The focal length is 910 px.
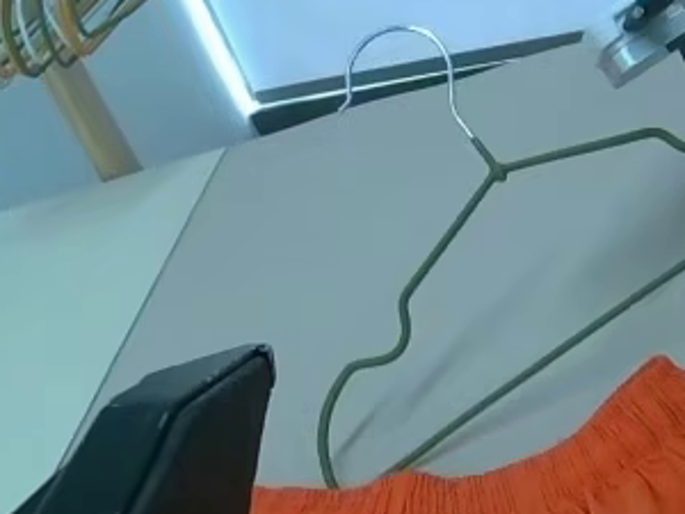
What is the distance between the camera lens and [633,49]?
1.201ft

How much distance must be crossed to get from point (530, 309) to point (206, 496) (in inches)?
14.63

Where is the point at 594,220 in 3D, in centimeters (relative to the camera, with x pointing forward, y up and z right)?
(48.0, 2.1, 13.6)

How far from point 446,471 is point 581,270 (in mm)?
136

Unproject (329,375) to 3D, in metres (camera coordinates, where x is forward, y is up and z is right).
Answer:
(0.462, -0.060, -0.006)

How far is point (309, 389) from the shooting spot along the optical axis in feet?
1.51

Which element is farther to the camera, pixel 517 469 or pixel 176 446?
pixel 517 469

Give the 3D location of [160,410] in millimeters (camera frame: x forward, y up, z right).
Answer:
(81, -13, -16)

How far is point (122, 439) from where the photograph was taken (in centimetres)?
7.8

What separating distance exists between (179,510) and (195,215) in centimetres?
64.7

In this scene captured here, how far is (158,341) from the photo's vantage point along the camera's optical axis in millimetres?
567

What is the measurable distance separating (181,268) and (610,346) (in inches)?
13.39

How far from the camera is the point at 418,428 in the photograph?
0.40m

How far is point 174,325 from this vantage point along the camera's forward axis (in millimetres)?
576

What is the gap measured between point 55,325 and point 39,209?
9.61 inches

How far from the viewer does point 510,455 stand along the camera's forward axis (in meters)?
0.37

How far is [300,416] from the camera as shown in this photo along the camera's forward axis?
1.452 feet

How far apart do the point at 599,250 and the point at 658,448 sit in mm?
161

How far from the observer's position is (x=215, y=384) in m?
0.09
